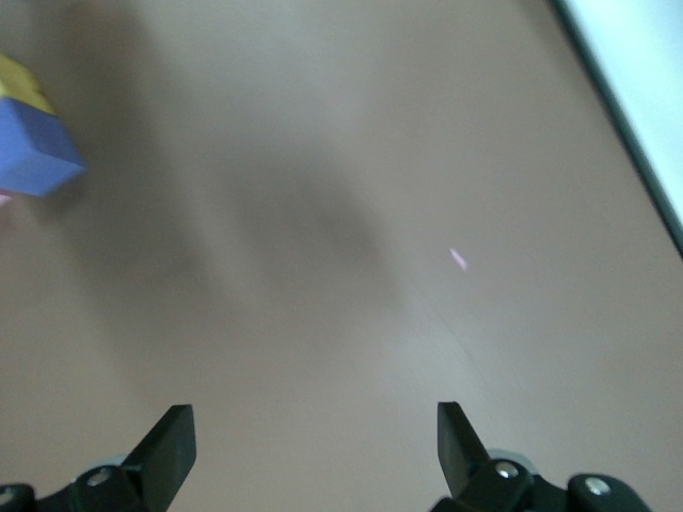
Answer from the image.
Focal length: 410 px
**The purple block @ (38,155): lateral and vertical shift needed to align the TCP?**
0.26 m left, then 0.13 m up

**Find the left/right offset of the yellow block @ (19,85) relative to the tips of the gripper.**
0.30 m left

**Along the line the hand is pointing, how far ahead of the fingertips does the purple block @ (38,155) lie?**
0.23 m

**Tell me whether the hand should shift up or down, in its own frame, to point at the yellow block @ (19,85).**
up

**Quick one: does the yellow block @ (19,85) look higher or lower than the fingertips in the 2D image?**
higher

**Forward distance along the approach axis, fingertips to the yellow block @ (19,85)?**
0.26 m

